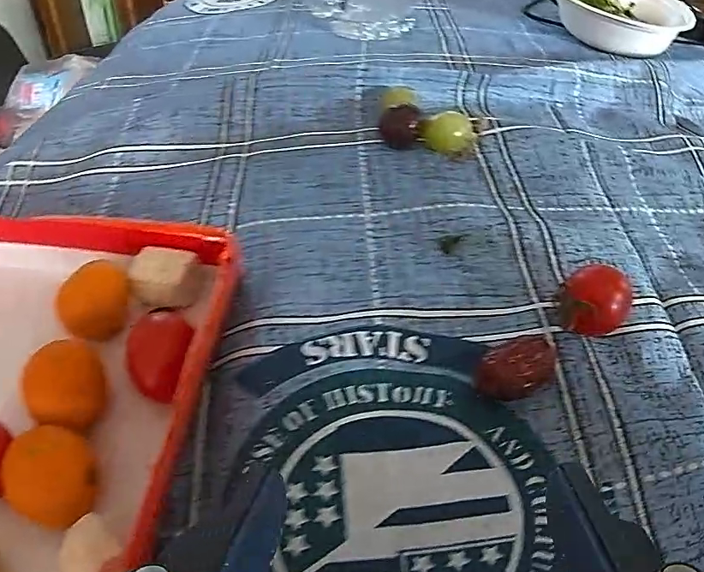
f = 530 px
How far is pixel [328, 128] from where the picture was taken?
325 mm

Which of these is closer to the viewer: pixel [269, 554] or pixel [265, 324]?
pixel [269, 554]

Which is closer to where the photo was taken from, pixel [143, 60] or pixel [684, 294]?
pixel [684, 294]

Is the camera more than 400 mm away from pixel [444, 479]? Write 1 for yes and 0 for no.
0

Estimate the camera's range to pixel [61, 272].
240 mm

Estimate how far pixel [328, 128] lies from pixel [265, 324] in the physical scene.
161 mm

